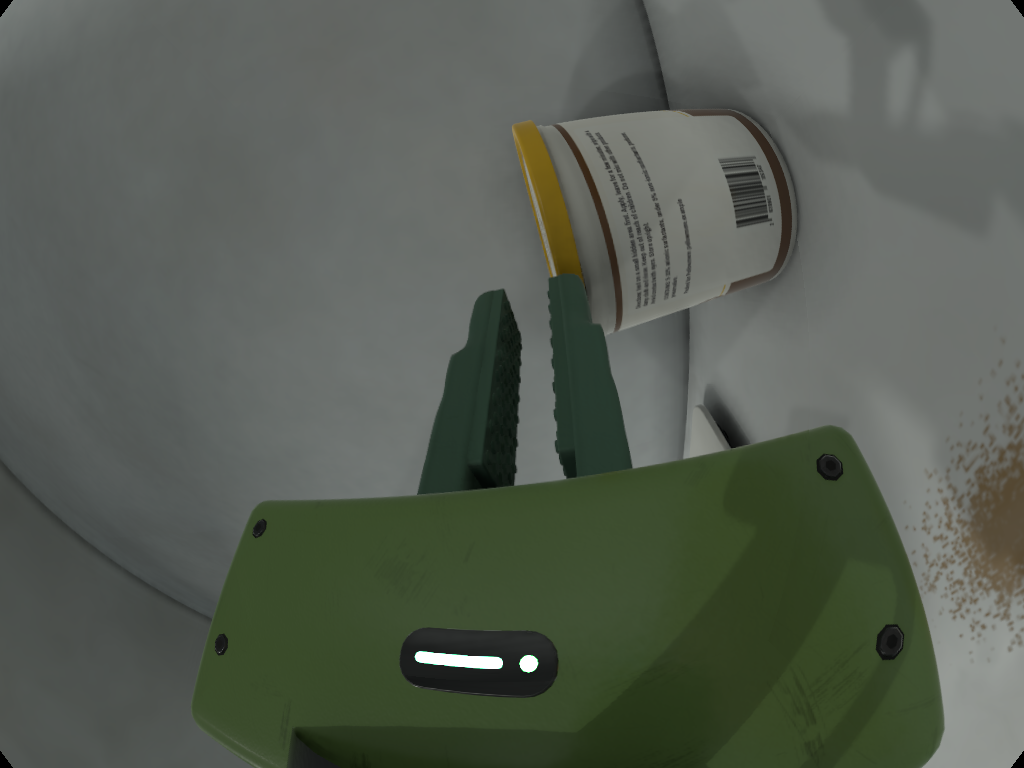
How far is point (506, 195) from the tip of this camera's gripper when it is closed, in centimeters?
13.2

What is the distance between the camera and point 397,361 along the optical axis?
318 millimetres

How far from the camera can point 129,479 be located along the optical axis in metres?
0.41

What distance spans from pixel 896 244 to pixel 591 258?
0.375 feet

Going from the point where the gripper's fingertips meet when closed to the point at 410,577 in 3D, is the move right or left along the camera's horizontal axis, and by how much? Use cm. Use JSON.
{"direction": "left", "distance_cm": 2.2}

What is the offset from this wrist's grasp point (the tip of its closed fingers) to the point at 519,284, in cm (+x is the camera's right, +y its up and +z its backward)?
(-0.3, 3.9, -14.1)

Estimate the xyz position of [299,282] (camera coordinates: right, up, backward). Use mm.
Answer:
(-167, 80, -259)

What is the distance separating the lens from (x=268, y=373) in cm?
31.1

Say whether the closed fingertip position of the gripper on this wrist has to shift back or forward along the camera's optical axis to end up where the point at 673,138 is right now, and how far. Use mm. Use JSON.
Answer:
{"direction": "back", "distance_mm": 22}

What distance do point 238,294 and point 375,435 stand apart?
0.20m

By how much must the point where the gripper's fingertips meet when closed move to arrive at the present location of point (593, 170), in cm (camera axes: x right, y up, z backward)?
(2.1, 4.1, 2.1)

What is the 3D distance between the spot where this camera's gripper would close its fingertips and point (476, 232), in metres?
0.14

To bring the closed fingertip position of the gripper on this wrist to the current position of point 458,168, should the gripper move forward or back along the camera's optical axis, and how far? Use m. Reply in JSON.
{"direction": "forward", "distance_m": 0.079}

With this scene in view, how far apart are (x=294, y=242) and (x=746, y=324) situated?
0.32 m

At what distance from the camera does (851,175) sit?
0.08 m

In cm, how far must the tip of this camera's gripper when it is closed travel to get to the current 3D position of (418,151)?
15.0

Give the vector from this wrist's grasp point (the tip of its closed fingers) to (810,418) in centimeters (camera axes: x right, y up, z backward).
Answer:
(14.9, -5.5, -1.6)

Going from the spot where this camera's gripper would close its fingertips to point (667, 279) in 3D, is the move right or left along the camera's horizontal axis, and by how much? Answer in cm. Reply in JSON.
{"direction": "right", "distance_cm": 5.3}

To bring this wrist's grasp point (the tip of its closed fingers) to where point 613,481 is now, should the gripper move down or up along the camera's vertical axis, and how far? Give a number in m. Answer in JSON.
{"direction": "down", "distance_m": 0.050}

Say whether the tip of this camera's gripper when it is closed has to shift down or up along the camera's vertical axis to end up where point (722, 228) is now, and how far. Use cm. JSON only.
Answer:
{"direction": "up", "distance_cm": 2.4}
